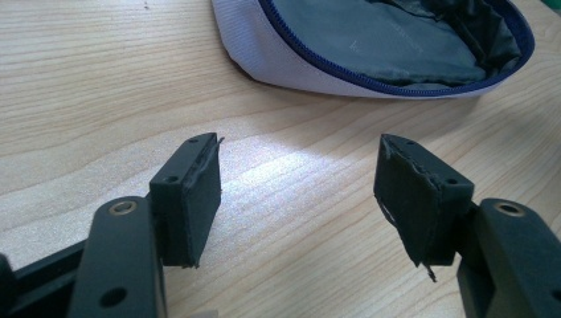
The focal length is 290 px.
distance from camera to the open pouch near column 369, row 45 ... 19.7 cm
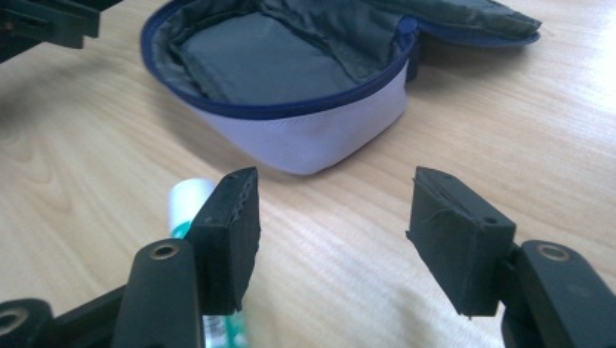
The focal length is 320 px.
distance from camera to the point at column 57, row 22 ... 22.6 cm
